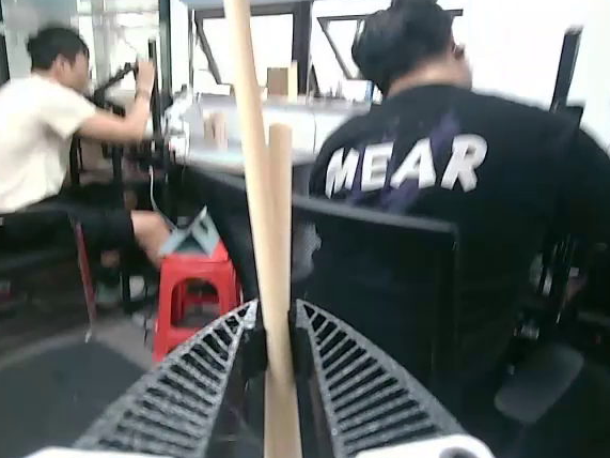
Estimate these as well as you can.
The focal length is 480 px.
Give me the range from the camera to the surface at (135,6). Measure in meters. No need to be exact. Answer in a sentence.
From the lens, the surface at (135,6) is about 3.1 m away.
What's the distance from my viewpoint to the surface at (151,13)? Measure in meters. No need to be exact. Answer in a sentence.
Along the camera's viewing axis, the surface at (151,13) is 3.0 m out.
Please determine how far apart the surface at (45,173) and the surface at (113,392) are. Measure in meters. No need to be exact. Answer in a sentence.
In the real scene, the surface at (45,173) and the surface at (113,392) are separated by 1.5 m, point to point.
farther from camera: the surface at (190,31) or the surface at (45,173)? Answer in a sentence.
Checking the surface at (190,31) against the surface at (45,173), the farther from the camera turns out to be the surface at (190,31).
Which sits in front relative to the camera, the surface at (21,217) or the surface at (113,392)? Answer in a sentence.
Of the two, the surface at (21,217) and the surface at (113,392), the one nearest the camera is the surface at (113,392).
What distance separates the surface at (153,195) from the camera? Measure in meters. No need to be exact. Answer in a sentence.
The surface at (153,195) is at a depth of 2.0 m.
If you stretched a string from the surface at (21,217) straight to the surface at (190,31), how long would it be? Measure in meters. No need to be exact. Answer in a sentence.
The distance from the surface at (21,217) to the surface at (190,31) is 1.7 m.
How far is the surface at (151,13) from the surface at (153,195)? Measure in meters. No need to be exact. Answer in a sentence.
Going straight from the surface at (151,13) to the surface at (153,195) covers 1.6 m.
